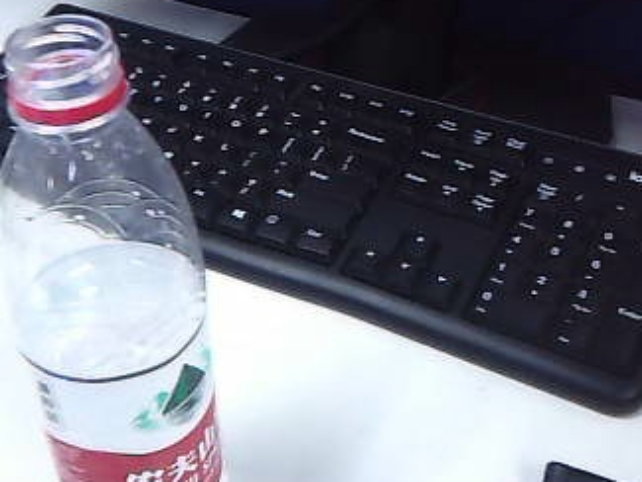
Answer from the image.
<question>How far is the spot at pixel [518, 362] from where the picture was taken?
[1] 28.8 centimeters
[2] 42.3 centimeters</question>
<answer>[2]</answer>
<question>From where this photo was taken, how far away is the spot at pixel [12, 22]?
[1] 39.4 centimeters
[2] 68.2 centimeters</question>
<answer>[2]</answer>
<question>More than 100 centimeters between the camera and the spot at pixel [528, 58]?
[1] No
[2] Yes</question>
<answer>[1]</answer>
<question>How far away from the viewer does the spot at pixel [80, 451] sit?
[1] 15.2 centimeters
[2] 57.4 centimeters
[3] 29.6 centimeters</question>
<answer>[3]</answer>
<question>What depth would a depth sensor at the camera report for the spot at pixel [364, 52]?
[1] 28.0 centimeters
[2] 54.7 centimeters
[3] 209.1 centimeters
[4] 107.0 centimeters</question>
<answer>[2]</answer>
<question>How far off is the spot at pixel [170, 210] from whoever took this picture?
[1] 25.9 centimeters
[2] 57.4 centimeters
[3] 85.5 centimeters
[4] 38.6 centimeters</question>
<answer>[1]</answer>
<question>How far is the spot at pixel [184, 93] from where the picture was taken?
[1] 82.1 centimeters
[2] 54.9 centimeters</question>
<answer>[2]</answer>
<question>Compute the norm of the vector from the spot at pixel [12, 22] to the spot at pixel [170, 210].
[1] 49.4 centimeters
[2] 26.5 centimeters
[3] 14.2 centimeters</question>
<answer>[1]</answer>
